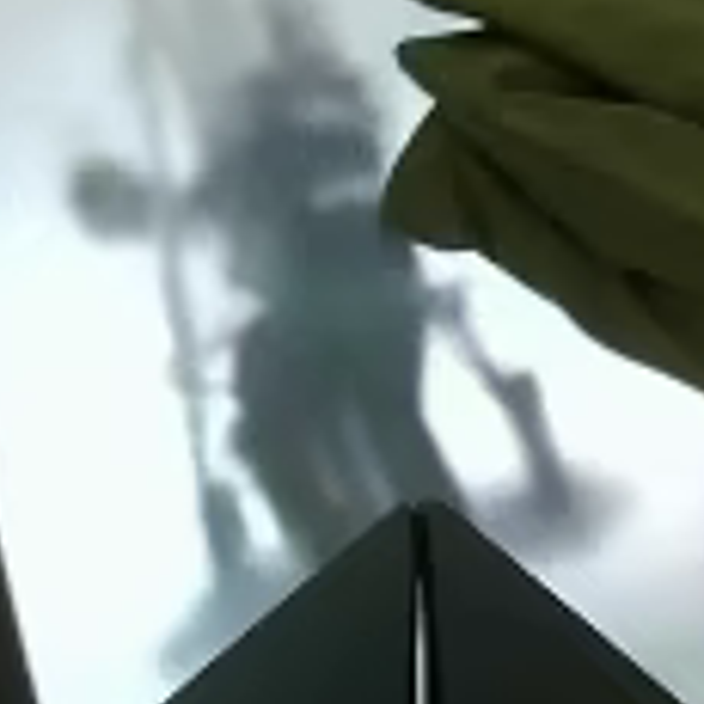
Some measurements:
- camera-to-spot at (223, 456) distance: 50.1 centimetres
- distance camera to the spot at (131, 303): 51.9 centimetres
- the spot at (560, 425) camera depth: 50.5 centimetres
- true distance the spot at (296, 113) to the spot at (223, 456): 13.2 centimetres
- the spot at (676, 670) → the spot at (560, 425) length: 8.9 centimetres
